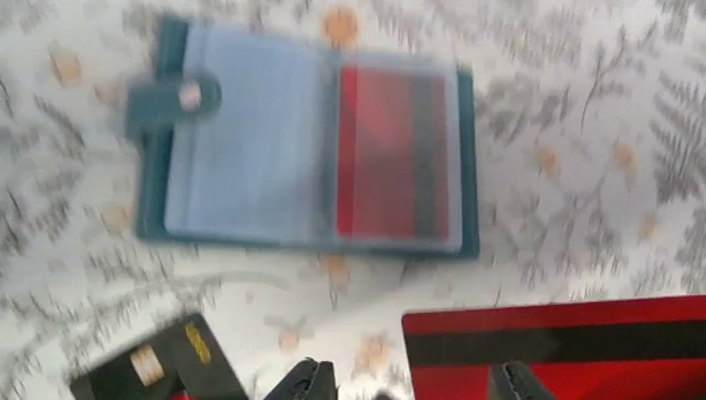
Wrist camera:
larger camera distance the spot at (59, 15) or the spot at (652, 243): The spot at (652, 243).
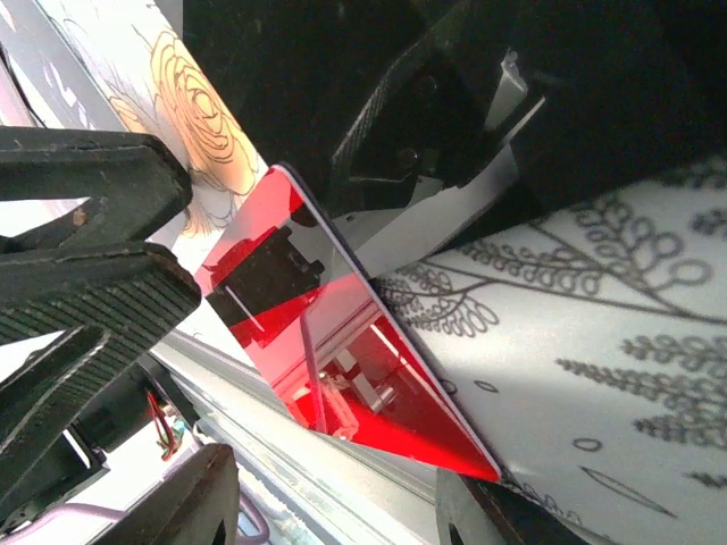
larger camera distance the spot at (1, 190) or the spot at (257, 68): The spot at (1, 190).
